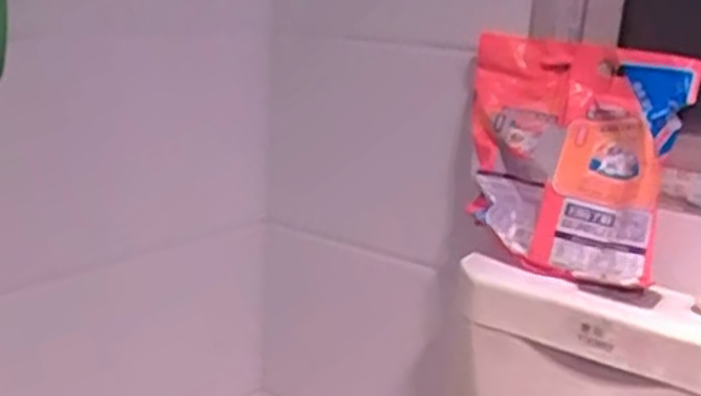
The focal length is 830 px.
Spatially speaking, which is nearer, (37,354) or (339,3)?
(37,354)

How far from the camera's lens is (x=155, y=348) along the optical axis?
1.25 metres

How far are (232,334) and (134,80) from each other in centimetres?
53.2

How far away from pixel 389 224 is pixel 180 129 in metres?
0.57

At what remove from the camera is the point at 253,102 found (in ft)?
4.13

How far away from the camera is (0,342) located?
100.9cm

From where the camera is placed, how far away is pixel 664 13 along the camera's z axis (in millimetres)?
956

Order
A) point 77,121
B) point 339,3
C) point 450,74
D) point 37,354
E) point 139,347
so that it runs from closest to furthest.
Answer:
1. point 77,121
2. point 37,354
3. point 139,347
4. point 339,3
5. point 450,74

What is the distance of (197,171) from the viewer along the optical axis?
1.22 meters

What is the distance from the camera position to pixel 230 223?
4.331 feet

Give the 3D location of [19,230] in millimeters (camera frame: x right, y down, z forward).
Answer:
(-395, 39, 978)

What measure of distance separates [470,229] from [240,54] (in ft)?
1.35

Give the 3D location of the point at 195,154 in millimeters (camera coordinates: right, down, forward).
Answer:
(-225, -64, 1196)

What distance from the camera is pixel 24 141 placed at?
914mm

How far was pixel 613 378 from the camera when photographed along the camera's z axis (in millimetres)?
899

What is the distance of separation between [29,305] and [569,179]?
0.68 metres

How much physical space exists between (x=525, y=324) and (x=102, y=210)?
550mm

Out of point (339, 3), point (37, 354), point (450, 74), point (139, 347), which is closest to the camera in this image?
point (37, 354)

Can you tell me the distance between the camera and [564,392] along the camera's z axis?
0.93 meters

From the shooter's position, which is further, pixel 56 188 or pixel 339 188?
pixel 339 188

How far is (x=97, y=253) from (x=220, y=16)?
13.88 inches

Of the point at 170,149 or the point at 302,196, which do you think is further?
the point at 302,196

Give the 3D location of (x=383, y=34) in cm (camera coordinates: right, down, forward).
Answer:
(6.0, -29.4, 150.4)
